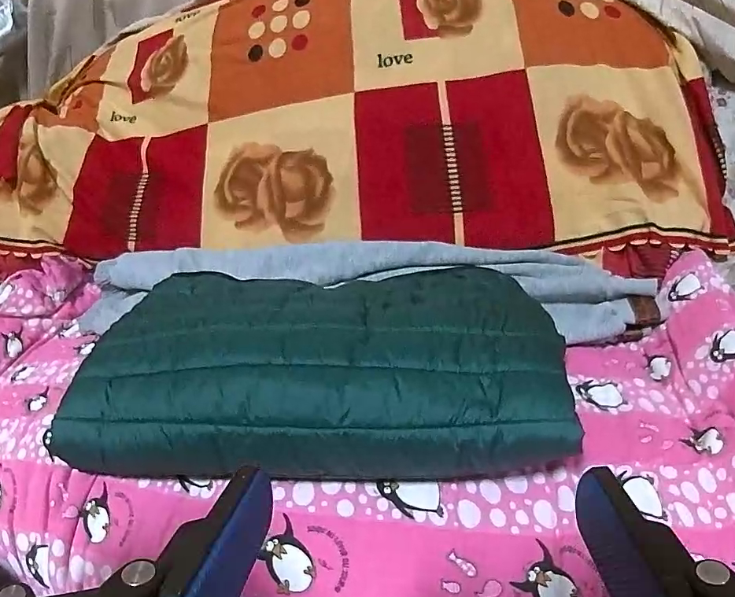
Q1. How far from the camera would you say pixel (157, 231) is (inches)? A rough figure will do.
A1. Approximately 31 in.

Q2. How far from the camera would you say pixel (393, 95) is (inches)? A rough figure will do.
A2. Approximately 28 in.

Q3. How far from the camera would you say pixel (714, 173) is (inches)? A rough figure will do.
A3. Approximately 22 in.

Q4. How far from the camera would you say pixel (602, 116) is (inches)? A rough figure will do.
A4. Approximately 25 in.

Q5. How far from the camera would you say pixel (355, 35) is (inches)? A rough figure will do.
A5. Approximately 29 in.

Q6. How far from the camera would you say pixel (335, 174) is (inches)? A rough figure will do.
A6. Approximately 29 in.

